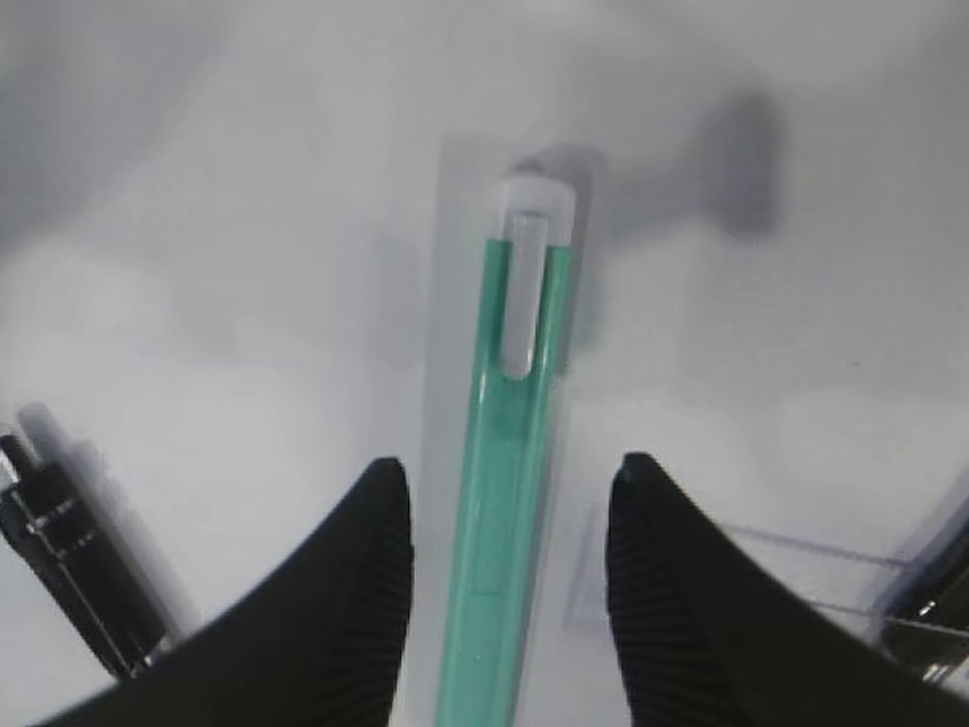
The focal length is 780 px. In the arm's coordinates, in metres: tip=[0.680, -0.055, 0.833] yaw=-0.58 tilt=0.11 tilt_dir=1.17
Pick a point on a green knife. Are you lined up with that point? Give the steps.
Green knife: at (507, 490)
Where the gripper would land: (505, 405)
Gap right in the picture ≈ 0.001 m
Gap up in the picture ≈ -0.017 m
Picture right, in the arm's axes = (cos(yaw), sin(yaw)) = (cos(-0.58), sin(-0.58)) = (0.836, -0.548)
Picture up, in the arm's axes = (-sin(yaw), cos(yaw)) = (0.548, 0.836)
Move = gap right × picture right + gap up × picture up = 0.001 × (0.836, -0.548) + (-0.017) × (0.548, 0.836) = (-0.008, -0.015) m
New position = tip + move = (0.680, -0.055) + (-0.008, -0.015) = (0.672, -0.070) m
Length of the move = √((-0.008)² + (-0.015)²) = 0.017 m
Lined up (within 0.02 m)? 0.017 < 0.02, so yes
